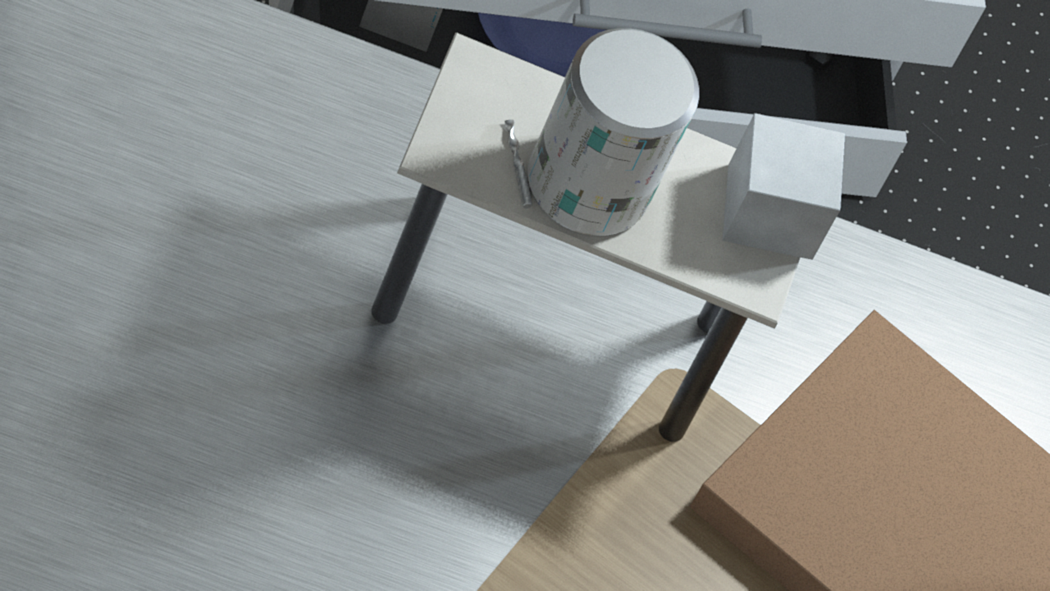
true distance the block at x=783, y=186 to point x=31, y=374: 0.46m.
point x=968, y=480 range from camera: 2.58m.
camera range to the block at x=783, y=186: 2.43m.
